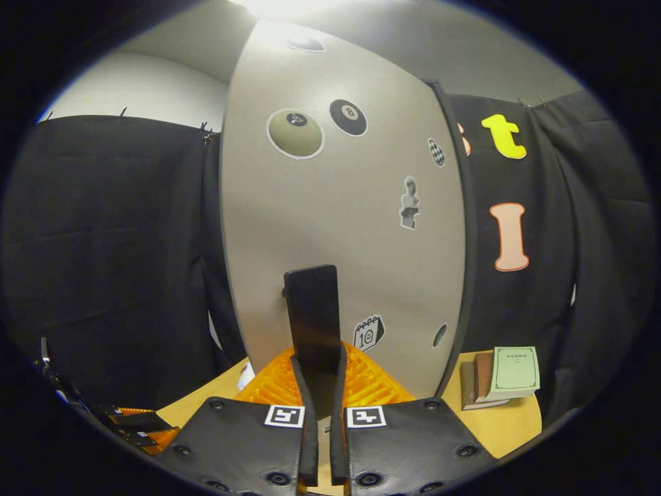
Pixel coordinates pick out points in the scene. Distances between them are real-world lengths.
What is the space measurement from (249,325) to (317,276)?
0.053 metres

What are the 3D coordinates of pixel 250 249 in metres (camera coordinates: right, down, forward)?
(-0.045, 0.001, 0.119)

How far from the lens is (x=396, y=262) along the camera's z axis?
0.635 feet

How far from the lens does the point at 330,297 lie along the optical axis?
134mm

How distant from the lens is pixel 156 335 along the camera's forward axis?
0.570 metres

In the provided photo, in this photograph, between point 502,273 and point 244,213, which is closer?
point 244,213

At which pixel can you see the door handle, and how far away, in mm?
[310, 310], 126 mm

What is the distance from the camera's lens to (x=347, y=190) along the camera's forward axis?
0.522ft

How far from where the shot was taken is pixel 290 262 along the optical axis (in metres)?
0.134

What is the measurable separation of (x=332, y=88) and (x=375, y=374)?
246mm

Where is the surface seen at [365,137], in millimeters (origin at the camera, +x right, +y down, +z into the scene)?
(32, -111, 172)

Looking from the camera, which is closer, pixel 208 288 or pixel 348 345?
pixel 348 345

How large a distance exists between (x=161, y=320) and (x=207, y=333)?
210mm

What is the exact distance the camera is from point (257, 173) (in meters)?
0.120

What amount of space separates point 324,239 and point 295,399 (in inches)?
4.38

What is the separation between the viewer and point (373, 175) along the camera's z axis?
17.5 centimetres

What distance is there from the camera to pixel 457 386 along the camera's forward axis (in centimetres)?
42.5
